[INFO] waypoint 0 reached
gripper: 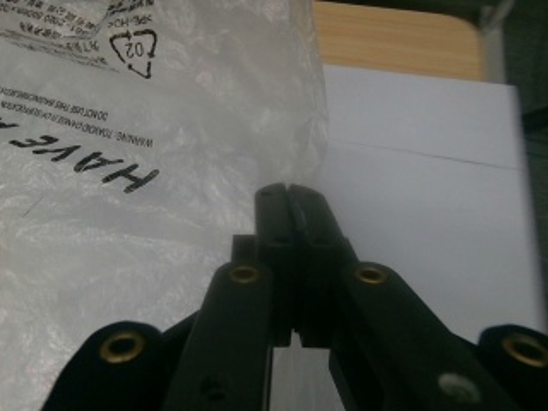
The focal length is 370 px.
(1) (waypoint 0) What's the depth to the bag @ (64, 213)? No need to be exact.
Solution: approx. 13 centimetres
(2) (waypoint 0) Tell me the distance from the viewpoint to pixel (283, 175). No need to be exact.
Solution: approx. 14 centimetres
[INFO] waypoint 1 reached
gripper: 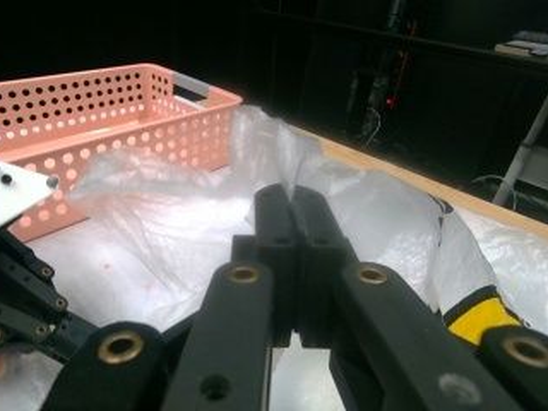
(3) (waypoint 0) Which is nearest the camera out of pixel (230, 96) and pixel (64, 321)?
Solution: pixel (64, 321)
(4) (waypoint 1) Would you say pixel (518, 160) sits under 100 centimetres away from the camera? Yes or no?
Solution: no
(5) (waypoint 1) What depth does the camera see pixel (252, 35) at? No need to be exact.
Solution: approx. 132 centimetres
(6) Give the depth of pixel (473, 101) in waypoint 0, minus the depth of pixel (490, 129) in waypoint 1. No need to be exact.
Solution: -136 centimetres
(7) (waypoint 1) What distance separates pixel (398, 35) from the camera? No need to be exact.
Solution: approx. 107 centimetres
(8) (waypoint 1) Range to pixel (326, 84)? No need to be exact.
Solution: approx. 157 centimetres
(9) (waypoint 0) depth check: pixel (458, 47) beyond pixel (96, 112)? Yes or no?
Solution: yes
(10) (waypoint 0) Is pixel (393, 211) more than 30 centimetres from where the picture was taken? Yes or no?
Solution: no
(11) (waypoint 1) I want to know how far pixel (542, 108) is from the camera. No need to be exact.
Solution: approx. 134 centimetres
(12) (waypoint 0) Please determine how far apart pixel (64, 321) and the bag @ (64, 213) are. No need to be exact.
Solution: approx. 5 centimetres
